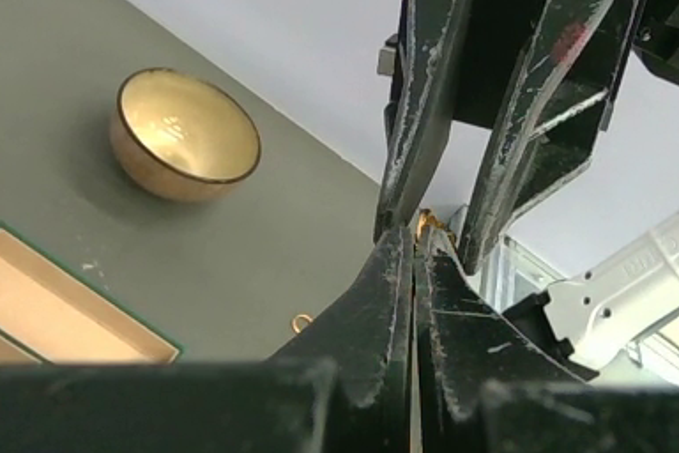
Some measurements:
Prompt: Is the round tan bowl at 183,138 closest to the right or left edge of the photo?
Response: Left

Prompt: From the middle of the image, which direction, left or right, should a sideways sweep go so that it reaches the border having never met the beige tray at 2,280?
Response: Right

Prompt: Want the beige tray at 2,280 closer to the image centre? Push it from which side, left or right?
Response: Left

